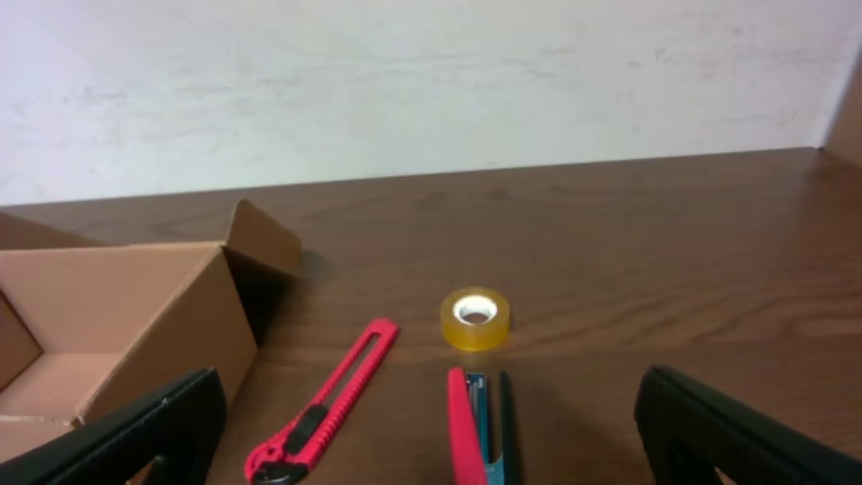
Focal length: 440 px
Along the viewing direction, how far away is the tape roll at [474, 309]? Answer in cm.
35.7
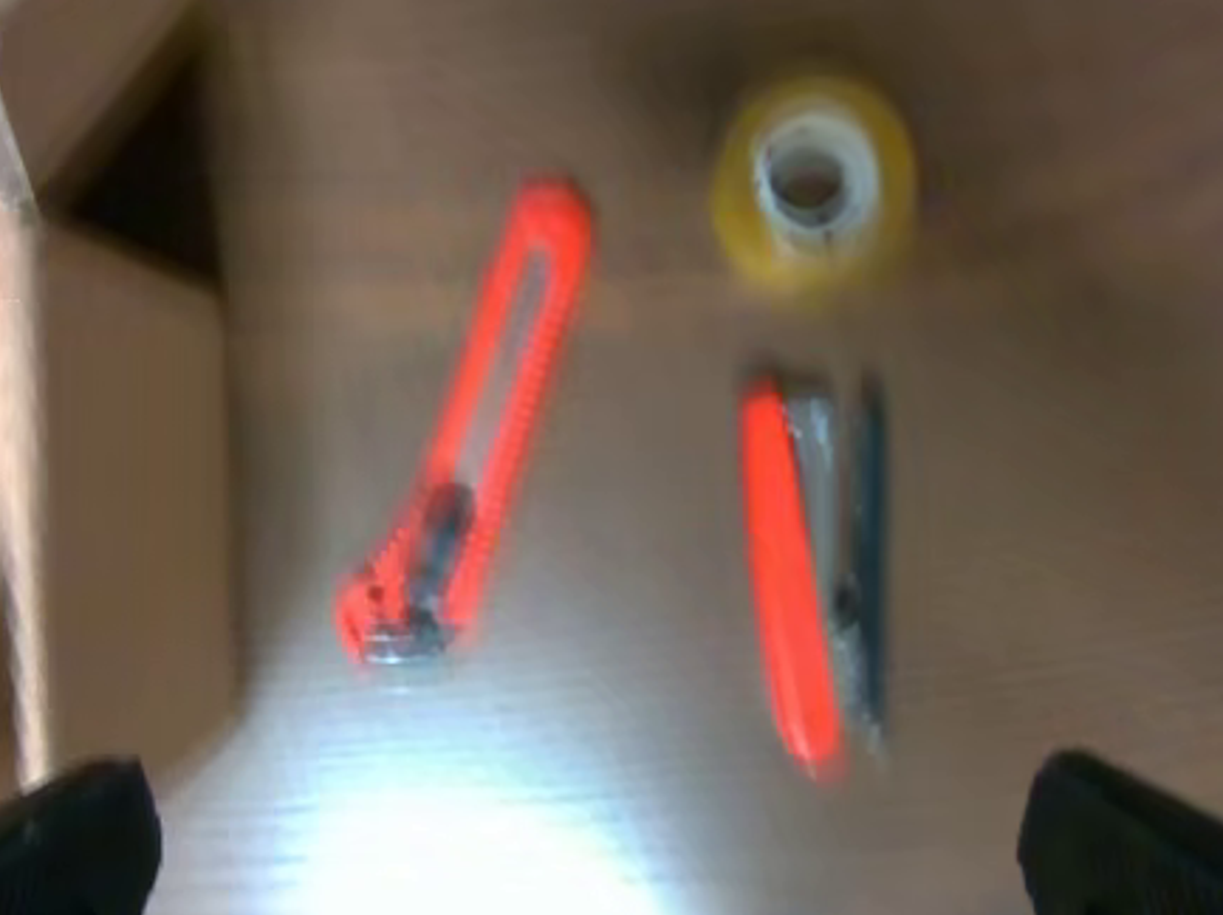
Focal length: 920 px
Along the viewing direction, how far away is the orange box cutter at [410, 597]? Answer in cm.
27.4
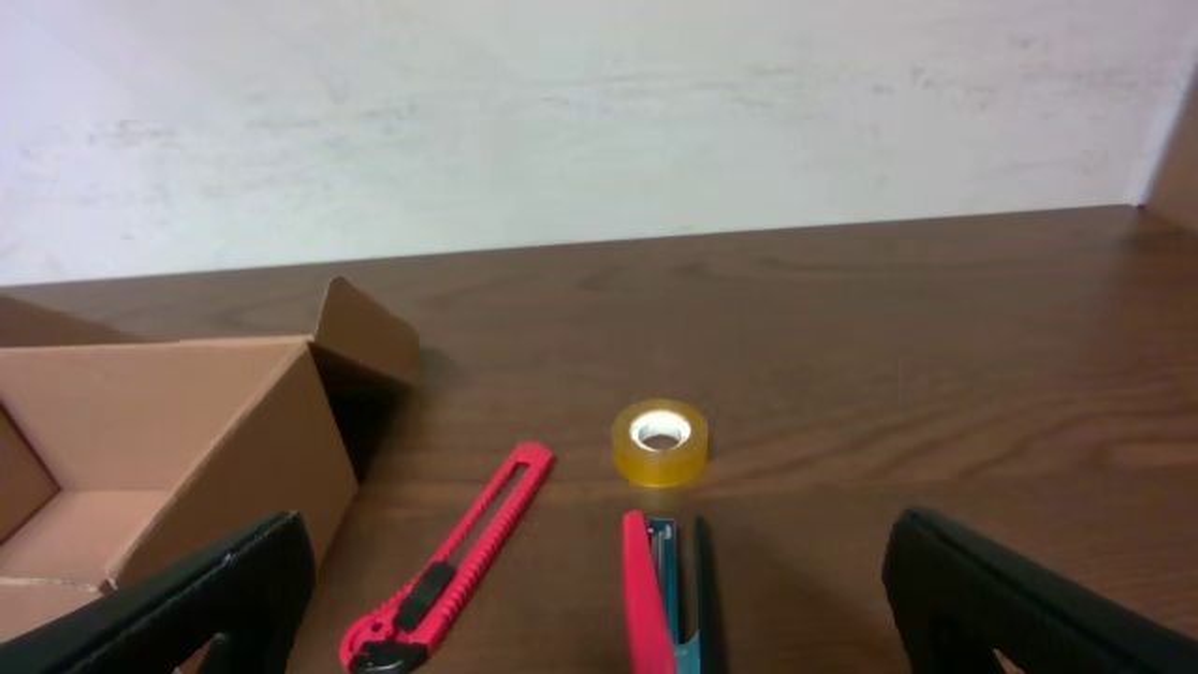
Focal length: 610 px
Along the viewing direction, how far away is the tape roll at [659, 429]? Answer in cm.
35.7
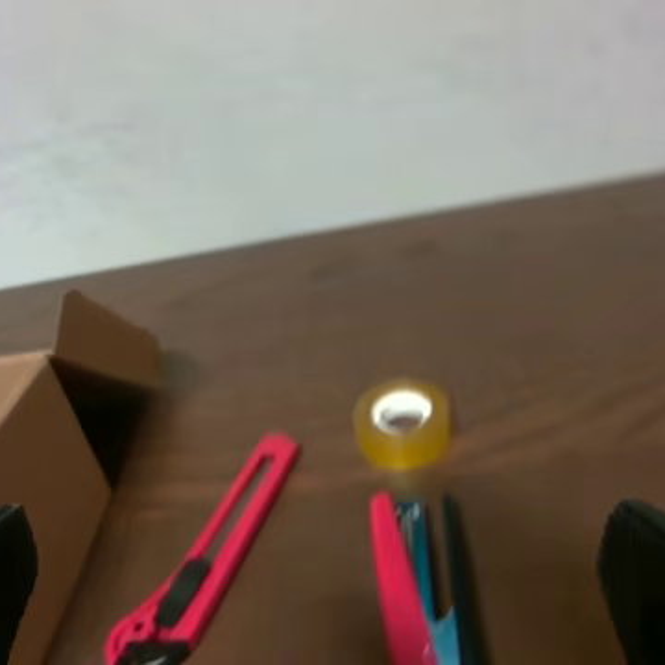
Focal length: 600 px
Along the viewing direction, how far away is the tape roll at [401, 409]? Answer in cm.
35.3
